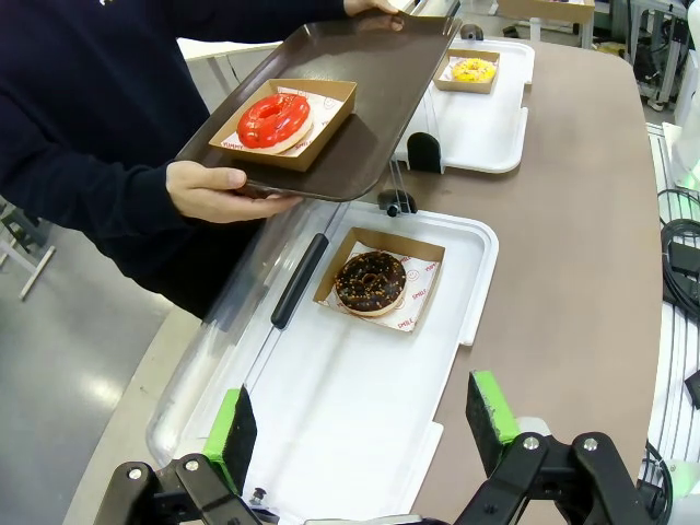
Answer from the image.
I need the yellow donut seen at (473,70) at the red donut seen at (278,120). Do I move it left or right in the picture?
Answer: left
Is the chocolate donut seen at (370,283) narrow enough to fit between gripper fingers opened all the way to 4.8 in? Write 1 for yes and 0 for no.
Answer: 1
Which way, left or right, should the red donut seen at (278,120) be dragged across the image to reach the brown serving tray seen at (392,65)?
Answer: right
Moving the white tray seen at (346,388) toward the yellow donut seen at (473,70): is that a move to the left or to the right in this view?
Answer: right
For the yellow donut seen at (473,70) to reach the brown serving tray seen at (392,65), which depth direction relative to the camera is needed: farther or closer?
Answer: closer
